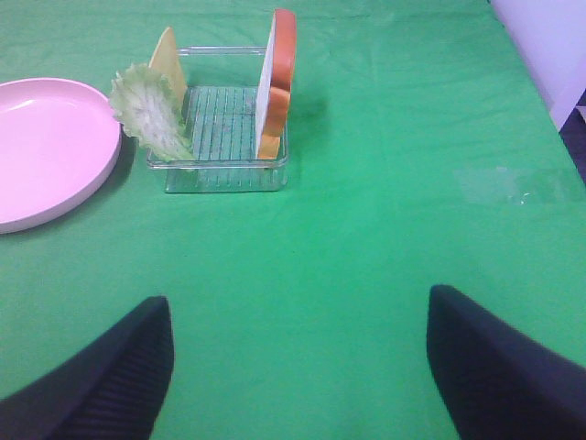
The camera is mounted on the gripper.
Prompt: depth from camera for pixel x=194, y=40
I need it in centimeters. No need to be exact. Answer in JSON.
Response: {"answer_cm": 62}

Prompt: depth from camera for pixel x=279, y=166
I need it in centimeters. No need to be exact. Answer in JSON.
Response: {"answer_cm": 43}

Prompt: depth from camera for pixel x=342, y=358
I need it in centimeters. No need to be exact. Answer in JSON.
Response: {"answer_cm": 35}

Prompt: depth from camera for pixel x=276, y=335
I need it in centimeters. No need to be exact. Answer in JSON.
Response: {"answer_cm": 36}

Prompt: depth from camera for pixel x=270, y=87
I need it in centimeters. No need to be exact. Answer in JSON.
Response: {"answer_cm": 40}

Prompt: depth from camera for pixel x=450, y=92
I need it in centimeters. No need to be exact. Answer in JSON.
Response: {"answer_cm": 56}

